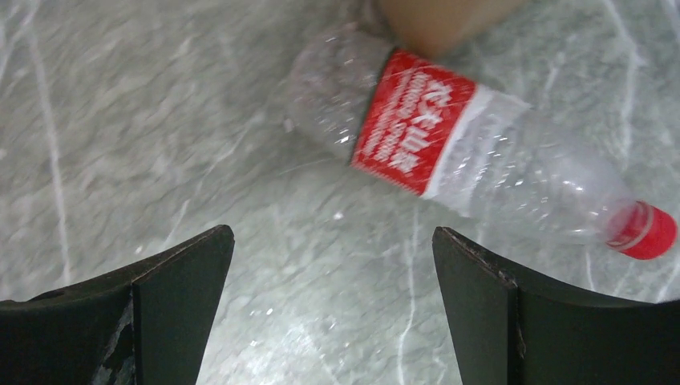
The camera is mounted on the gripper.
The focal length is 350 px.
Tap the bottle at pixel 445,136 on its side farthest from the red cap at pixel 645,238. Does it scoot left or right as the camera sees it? right
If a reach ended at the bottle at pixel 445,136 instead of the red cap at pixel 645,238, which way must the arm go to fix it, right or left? right
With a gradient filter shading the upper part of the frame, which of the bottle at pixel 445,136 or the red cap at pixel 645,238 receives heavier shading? the bottle
